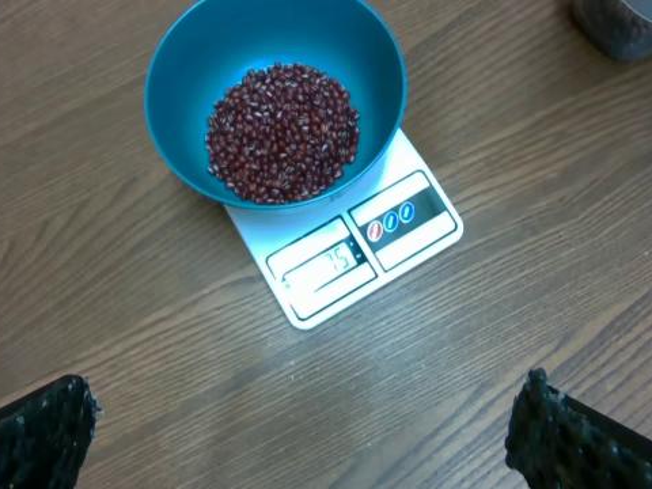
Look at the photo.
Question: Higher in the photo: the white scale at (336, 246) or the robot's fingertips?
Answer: The white scale at (336, 246).

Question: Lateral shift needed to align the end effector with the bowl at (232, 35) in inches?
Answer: Left 2.2 inches.

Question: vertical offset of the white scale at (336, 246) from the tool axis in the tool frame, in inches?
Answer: Down 3.0 inches.

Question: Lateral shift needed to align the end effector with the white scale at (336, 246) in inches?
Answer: Right 0.8 inches.

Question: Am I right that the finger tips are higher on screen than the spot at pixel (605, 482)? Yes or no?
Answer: Yes.

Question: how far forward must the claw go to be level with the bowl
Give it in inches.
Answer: 11.5 inches.

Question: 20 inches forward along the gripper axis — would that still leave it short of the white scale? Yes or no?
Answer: No.

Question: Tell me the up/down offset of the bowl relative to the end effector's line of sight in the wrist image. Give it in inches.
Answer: Up 2.7 inches.

